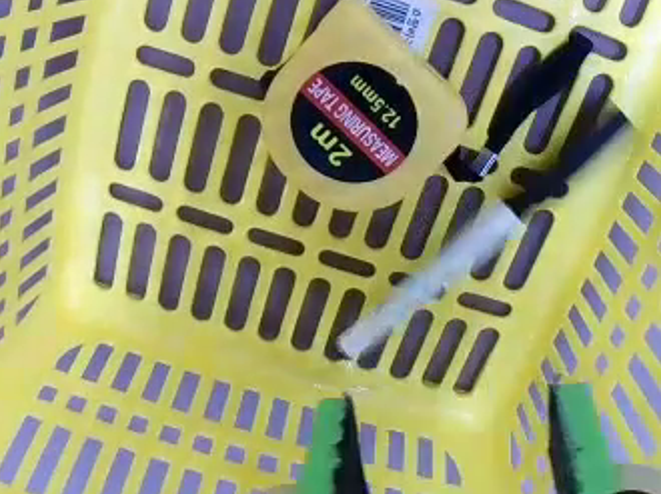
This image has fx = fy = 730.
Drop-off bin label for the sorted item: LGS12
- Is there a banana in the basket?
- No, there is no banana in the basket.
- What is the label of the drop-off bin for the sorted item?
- The drop-off bin label is LGS12.
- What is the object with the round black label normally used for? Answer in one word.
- Measuring
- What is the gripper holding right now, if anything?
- The gripper is not holding anything.
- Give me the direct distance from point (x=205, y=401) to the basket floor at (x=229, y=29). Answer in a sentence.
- The Euclidean distance from point (x=205, y=401) to the basket floor at (x=229, y=29) measures 13.8 cm.
